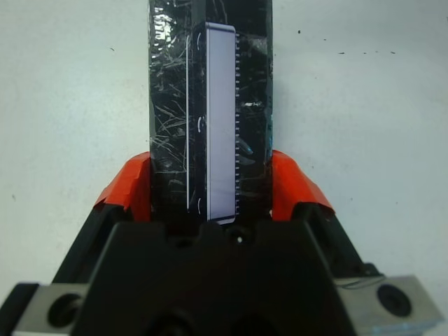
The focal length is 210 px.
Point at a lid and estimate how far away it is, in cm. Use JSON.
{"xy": [220, 118], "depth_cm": 10.1}
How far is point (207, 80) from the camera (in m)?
0.100
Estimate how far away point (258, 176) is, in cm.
10.6
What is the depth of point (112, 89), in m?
0.152
